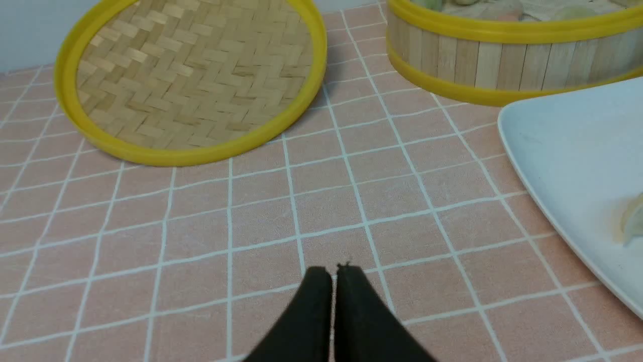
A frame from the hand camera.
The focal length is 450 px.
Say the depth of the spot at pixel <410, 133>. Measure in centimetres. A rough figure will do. About 38 centimetres from the camera.
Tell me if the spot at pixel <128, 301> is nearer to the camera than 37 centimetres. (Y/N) Y
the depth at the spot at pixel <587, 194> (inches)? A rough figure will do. Close to 12 inches.
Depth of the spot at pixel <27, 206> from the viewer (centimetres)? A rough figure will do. Close to 37 centimetres.
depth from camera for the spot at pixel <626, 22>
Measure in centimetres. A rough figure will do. 34 centimetres, roughly.
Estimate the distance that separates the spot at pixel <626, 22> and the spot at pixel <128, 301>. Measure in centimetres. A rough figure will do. Roughly 40 centimetres.
